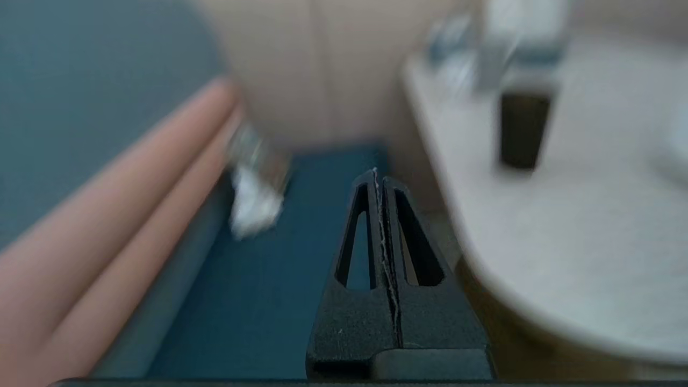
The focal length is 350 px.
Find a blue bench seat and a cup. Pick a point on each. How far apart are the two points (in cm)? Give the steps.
Blue bench seat: pixel (258, 301), depth ≈ 79.4 cm
Cup: pixel (522, 128), depth ≈ 47.7 cm
Offset across the image ≈ 55.1 cm
Depth offset = 79.4 - 47.7 = 31.7 cm
Distance = sqrt(offset across the image^2 + depth offset^2) = sqrt(55.1^2 + 31.7^2) = 63.6 cm
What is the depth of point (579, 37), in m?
1.113
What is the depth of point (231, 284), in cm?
85.6
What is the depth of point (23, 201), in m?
0.485
